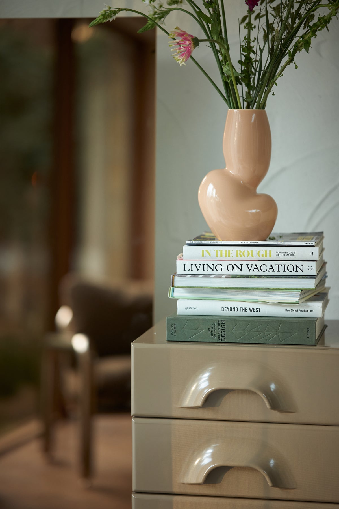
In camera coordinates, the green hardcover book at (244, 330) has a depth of 1.34 meters.
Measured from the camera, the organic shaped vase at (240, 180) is 1.44 meters away.
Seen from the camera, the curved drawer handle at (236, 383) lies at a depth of 1.32 meters.
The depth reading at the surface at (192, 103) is 1.76 meters.
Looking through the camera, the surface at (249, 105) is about 1.45 meters away.
